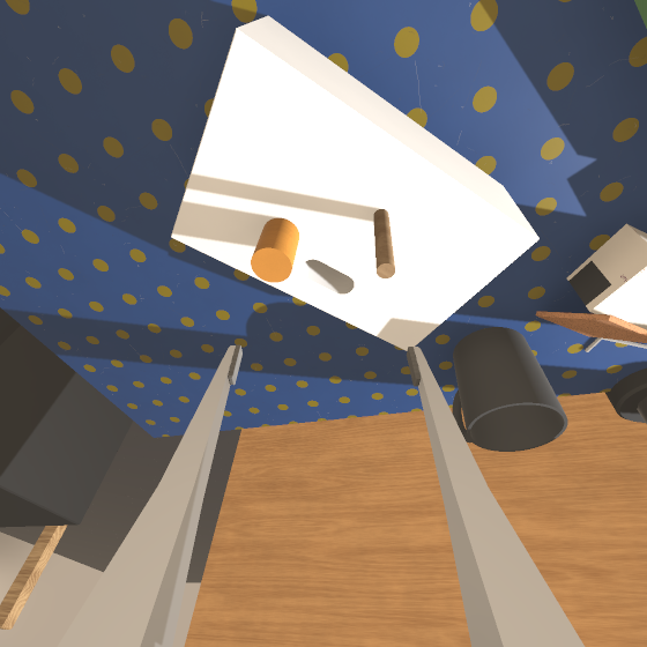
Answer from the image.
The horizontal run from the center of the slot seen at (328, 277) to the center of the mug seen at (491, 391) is 9.1 inches.
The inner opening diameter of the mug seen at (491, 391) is 3.1 inches.
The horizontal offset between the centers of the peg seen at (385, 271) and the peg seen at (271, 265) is 2.5 inches.
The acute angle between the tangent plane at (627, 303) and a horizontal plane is 0 deg.
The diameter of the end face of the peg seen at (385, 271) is 0.4 inches.
